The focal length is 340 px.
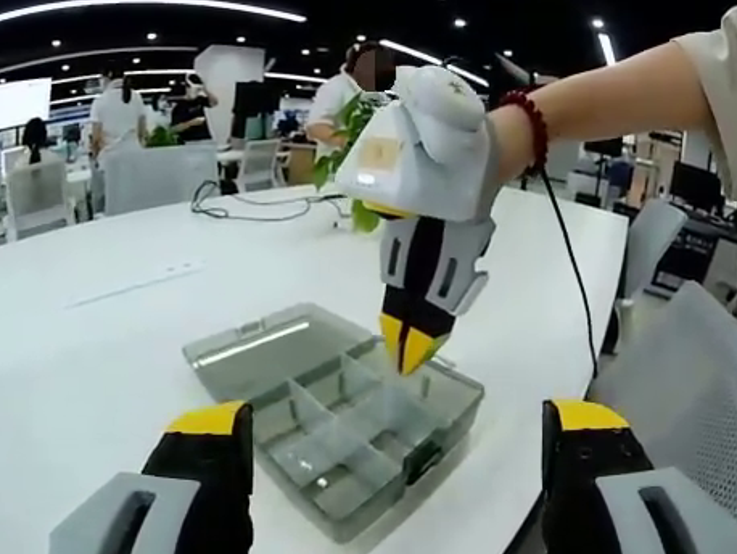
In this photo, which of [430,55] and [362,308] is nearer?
[362,308]

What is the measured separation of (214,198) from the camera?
1.055m

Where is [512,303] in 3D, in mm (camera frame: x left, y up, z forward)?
(-217, -42, 482)

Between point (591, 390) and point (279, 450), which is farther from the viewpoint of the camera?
point (591, 390)

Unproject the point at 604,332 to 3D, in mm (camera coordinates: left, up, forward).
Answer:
(-336, -86, 399)

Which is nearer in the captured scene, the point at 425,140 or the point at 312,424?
the point at 425,140

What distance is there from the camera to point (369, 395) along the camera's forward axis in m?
0.273

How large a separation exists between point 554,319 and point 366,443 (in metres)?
0.365

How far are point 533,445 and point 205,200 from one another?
1.103 m

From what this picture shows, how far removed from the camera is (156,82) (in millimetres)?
4398

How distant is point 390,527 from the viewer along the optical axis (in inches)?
7.11

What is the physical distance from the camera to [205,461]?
0.241 ft

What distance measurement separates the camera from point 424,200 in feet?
0.504

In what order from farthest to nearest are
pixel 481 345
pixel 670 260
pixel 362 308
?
pixel 670 260, pixel 362 308, pixel 481 345

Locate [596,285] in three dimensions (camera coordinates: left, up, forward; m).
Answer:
(-0.438, -0.023, 0.551)

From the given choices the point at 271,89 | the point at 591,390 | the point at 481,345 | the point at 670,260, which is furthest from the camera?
the point at 271,89

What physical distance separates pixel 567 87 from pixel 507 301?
1.209ft

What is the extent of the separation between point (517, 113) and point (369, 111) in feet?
1.991

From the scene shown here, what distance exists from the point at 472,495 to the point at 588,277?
560 mm

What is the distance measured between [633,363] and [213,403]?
403 mm

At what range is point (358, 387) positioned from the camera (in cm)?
27.9

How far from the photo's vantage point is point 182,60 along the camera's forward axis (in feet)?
14.323

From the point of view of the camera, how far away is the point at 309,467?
0.735 ft
